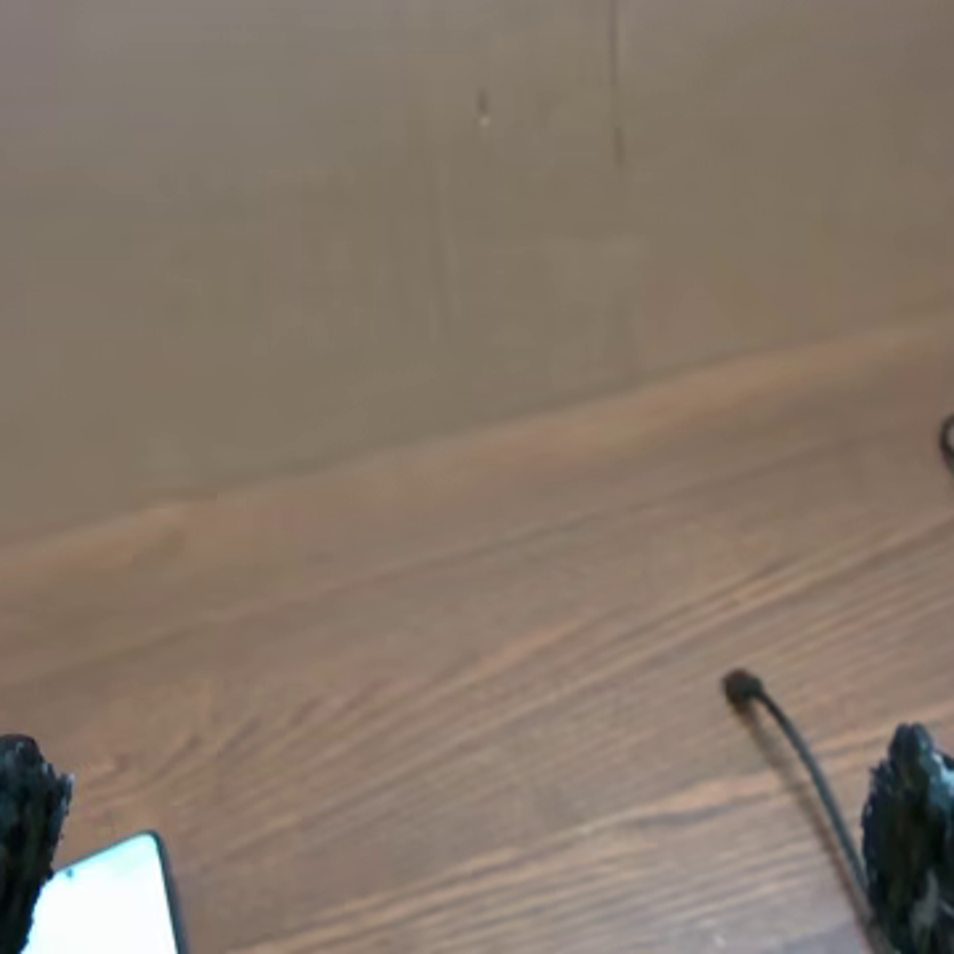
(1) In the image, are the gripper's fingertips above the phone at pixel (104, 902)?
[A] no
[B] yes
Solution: B
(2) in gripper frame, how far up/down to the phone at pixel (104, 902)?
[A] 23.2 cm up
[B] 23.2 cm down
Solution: B
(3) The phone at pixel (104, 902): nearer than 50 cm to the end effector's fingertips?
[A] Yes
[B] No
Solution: A
